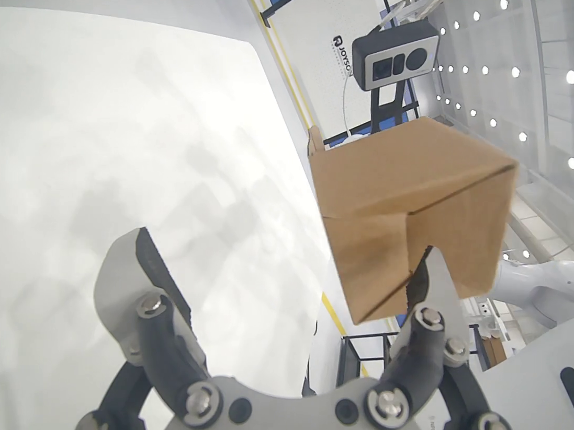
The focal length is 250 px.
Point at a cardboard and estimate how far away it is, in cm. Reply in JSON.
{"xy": [409, 187], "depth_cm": 10.0}
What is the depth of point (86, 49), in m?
0.22
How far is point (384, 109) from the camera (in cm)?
26.5
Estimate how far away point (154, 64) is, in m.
0.30
